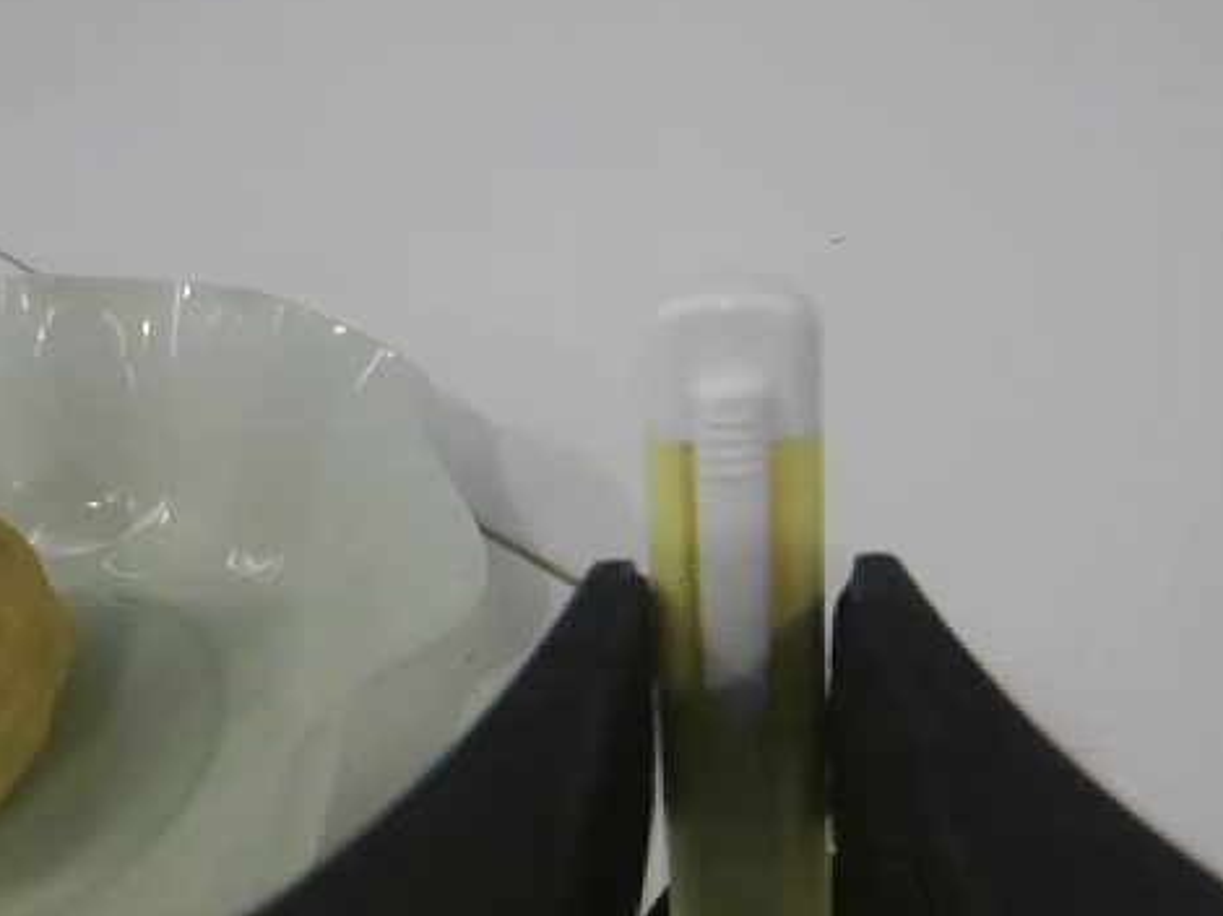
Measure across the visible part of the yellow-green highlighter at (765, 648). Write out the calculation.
Physical size ≈ 1.4 cm
Edges: (662, 650), (823, 647)
Size in the image = √((823 - 662)² + (650 - 647)²) = 161 px
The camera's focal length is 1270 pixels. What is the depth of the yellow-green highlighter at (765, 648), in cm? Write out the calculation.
Depth = focal length × physical size / size in the image = 1270 × 1.4 / 161 = 11.0 cm
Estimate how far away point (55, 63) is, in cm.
57.1
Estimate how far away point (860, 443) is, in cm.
36.4
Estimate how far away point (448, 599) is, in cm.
27.0
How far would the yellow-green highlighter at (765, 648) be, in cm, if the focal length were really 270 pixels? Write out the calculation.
Depth = focal length × physical size / size in the image = 270 × 1.4 / 161 = 2.3 cm
